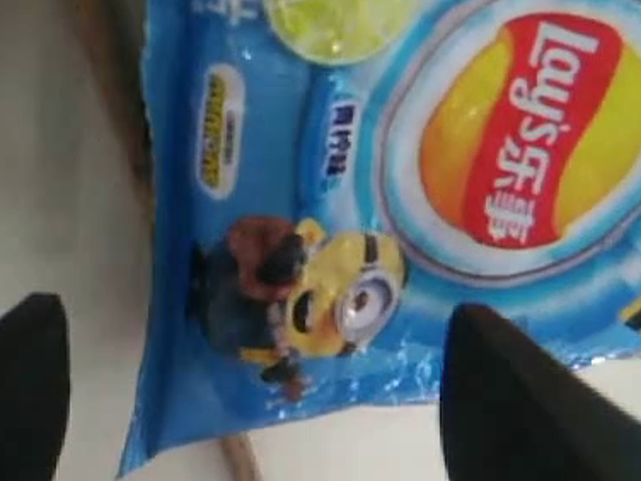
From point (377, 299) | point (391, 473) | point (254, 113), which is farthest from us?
point (391, 473)

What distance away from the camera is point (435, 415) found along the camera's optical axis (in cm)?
24.8

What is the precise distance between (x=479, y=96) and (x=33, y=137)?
73 mm

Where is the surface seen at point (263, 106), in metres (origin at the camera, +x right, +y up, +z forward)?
(-0.008, 0.019, 0.116)

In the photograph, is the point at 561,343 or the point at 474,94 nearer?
the point at 474,94

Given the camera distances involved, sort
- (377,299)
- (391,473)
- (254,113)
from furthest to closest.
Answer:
(391,473) > (377,299) > (254,113)

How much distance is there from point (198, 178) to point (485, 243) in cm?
5.2

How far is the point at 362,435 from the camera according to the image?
23.2cm

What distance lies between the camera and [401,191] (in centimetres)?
13.4

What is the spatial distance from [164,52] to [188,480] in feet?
0.388

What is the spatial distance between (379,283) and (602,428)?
5.4cm

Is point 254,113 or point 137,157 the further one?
point 137,157

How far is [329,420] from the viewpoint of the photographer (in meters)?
0.220

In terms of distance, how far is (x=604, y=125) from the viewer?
0.473 feet

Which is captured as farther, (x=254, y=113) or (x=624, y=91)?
(x=624, y=91)

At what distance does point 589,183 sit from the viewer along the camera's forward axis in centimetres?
14.9

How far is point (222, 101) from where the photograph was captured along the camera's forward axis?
11.4 cm

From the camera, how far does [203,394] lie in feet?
0.456

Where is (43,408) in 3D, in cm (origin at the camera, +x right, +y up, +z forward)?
(-3.6, -2.2, 10.9)

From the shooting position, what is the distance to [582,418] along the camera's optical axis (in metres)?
0.092

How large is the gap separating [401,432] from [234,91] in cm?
15.1

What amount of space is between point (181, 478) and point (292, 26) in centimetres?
12.2

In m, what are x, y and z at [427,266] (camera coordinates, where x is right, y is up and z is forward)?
(0.017, -0.004, 0.143)
